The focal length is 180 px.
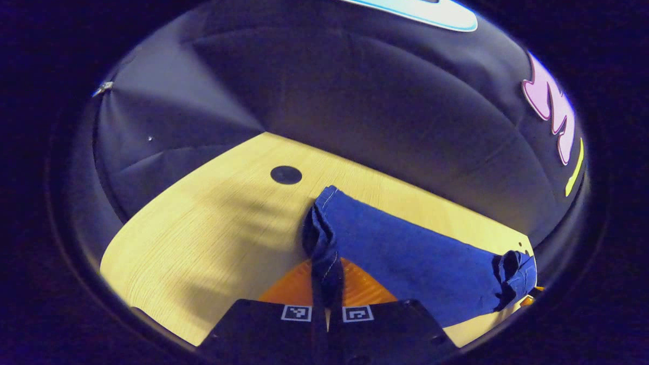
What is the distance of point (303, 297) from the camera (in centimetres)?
7.5

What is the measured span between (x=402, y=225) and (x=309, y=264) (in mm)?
176

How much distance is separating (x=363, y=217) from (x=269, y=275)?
0.501 feet

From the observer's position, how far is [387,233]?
0.726 ft

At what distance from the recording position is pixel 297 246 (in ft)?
0.609

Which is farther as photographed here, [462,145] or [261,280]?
[462,145]

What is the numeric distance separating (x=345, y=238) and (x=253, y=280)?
0.121m

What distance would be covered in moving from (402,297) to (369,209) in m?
0.153

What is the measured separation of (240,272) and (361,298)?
13.1 centimetres

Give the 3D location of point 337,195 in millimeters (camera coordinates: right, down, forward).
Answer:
(19, 22, 260)

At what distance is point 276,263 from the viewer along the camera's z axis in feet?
0.531

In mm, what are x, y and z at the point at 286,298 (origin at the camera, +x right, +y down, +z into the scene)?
(-21, 72, 74)

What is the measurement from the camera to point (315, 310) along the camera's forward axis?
0.062 m

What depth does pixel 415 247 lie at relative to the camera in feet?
0.677

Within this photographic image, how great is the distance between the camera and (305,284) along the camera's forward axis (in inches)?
3.55

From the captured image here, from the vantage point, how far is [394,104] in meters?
0.234

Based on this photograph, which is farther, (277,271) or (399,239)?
(399,239)

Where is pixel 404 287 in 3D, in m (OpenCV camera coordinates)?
(0.094, 0.141, 0.153)

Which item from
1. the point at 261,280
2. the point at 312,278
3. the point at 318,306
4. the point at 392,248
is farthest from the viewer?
the point at 392,248

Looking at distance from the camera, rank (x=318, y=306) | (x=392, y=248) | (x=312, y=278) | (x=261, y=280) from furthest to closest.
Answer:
(x=392, y=248) → (x=261, y=280) → (x=312, y=278) → (x=318, y=306)

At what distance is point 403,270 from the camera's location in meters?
0.174

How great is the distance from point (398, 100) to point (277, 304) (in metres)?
0.304

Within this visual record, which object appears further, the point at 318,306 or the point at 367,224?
the point at 367,224
